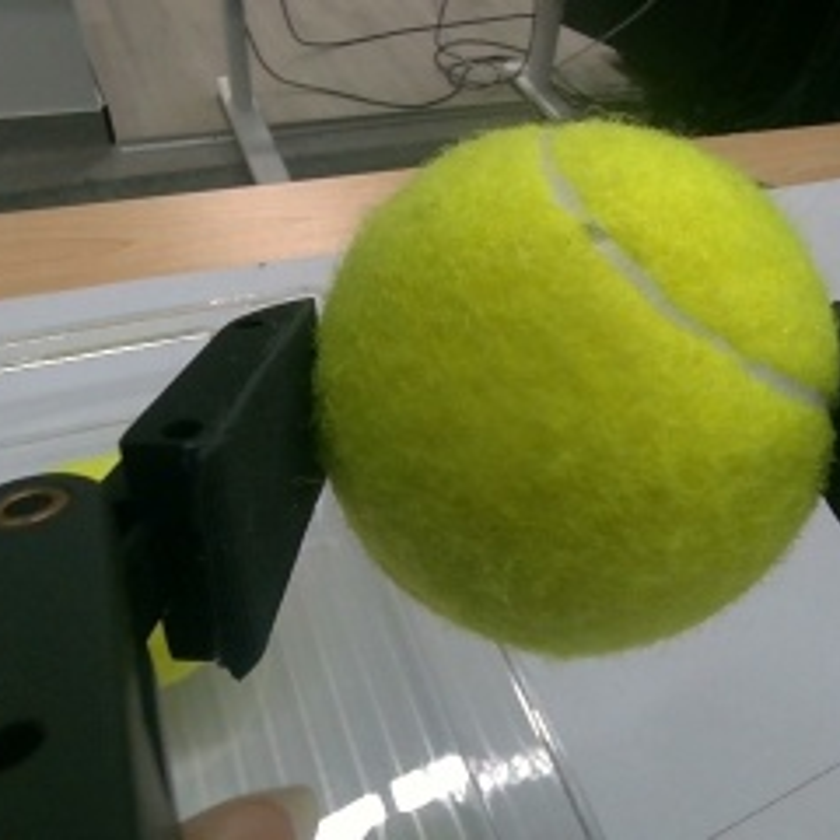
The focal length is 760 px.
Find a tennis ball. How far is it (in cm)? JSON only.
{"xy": [575, 390], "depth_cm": 8.1}
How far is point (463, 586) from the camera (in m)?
0.093
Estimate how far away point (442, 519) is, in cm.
8.9
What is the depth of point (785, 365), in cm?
8.8
